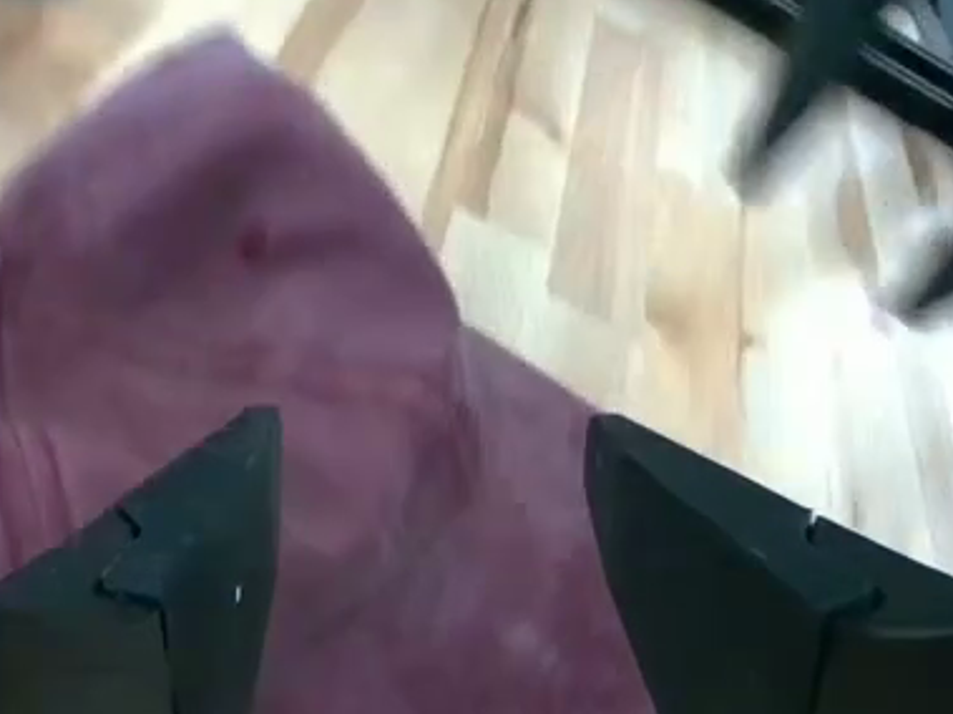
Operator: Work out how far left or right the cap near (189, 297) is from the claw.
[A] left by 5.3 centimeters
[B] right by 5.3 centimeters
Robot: [A] left by 5.3 centimeters
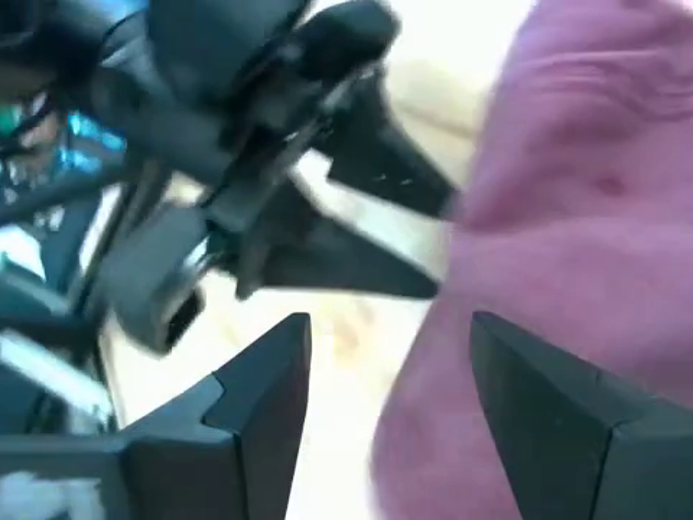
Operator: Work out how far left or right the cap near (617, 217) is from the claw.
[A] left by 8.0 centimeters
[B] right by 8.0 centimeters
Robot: [B] right by 8.0 centimeters
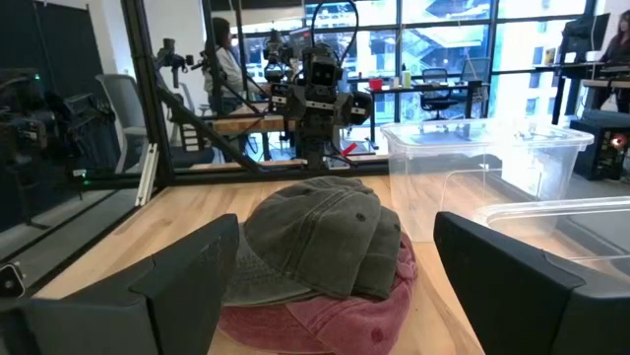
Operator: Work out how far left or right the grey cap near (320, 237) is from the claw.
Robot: left by 0.4 centimeters
